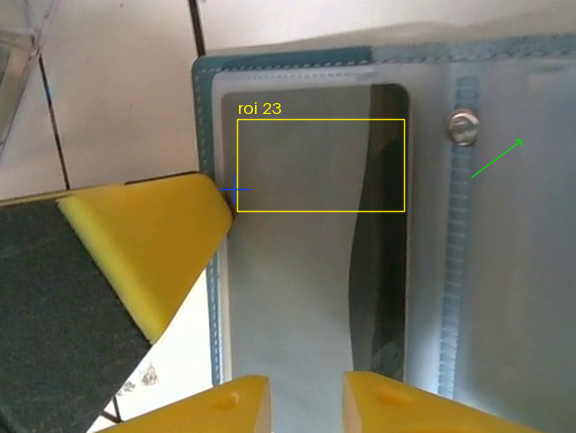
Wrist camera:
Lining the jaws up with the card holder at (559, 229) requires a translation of 4 cm right and 3 cm up.
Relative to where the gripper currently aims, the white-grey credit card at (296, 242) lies 0 cm left and 1 cm up.
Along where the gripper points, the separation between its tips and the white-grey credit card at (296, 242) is 4 cm.
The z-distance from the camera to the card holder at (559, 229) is 9 cm.
